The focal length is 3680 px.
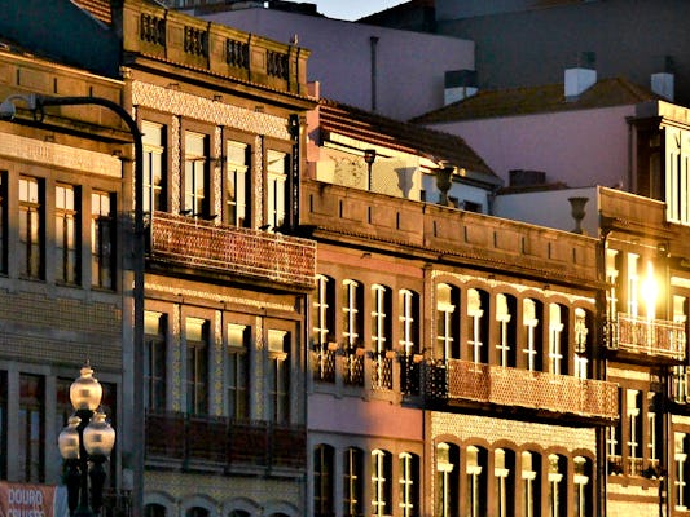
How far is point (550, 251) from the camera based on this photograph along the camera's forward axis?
7858 cm

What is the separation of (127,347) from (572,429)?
53.4 ft

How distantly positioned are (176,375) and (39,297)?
420cm

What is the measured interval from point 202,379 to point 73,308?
4.40 metres

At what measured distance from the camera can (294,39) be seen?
71580mm

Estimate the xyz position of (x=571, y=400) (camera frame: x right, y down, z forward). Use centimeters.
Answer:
(482, 301, 7820)

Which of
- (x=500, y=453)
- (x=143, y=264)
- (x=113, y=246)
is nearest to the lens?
(x=143, y=264)

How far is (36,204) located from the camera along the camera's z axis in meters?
63.7

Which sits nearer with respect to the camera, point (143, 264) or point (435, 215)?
point (143, 264)

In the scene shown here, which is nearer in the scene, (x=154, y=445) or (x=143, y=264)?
(x=143, y=264)

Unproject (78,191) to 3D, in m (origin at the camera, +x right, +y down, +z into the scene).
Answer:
(-4.68, -1.17, 64.69)

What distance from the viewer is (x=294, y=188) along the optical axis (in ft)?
232

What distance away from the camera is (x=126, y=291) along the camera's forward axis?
216 ft

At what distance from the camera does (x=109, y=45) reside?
6600cm

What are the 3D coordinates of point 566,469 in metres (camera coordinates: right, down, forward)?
(4.77, 4.57, 79.32)

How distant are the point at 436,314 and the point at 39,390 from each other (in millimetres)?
13705

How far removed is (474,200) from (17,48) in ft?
56.5

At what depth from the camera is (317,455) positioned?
71.0 metres

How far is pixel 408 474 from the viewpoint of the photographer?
2918 inches

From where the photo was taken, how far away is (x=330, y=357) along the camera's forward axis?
234ft

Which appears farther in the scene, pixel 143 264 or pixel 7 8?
pixel 7 8

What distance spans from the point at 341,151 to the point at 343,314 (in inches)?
160

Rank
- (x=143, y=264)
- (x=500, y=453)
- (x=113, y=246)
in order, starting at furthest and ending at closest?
(x=500, y=453)
(x=113, y=246)
(x=143, y=264)
